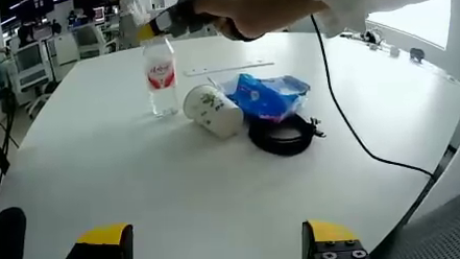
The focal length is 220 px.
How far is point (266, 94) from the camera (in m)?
0.387
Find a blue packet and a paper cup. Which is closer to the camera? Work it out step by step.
Blue packet: pixel (276, 98), depth ≈ 37.0 cm
Paper cup: pixel (207, 107), depth ≈ 33.5 cm
Comparison: 33.5 < 37.0
Answer: paper cup
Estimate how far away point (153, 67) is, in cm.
34.7
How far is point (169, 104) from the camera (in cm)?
39.3
